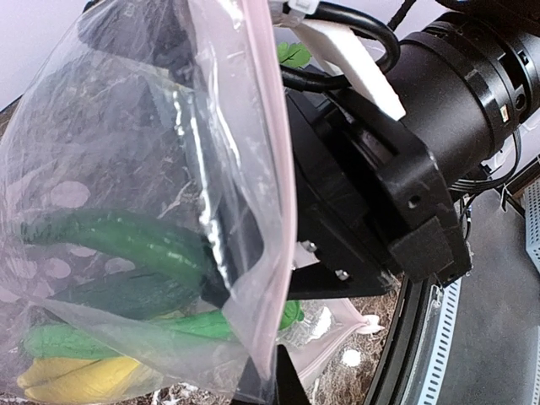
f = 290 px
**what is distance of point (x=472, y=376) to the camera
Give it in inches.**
12.7 in from the camera.

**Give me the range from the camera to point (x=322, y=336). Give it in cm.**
Estimated at 31.7 cm.

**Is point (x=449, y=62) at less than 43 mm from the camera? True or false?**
False

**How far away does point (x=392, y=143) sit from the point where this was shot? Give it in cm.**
Maybe 6.4 cm.

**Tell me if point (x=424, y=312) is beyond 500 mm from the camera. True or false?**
False

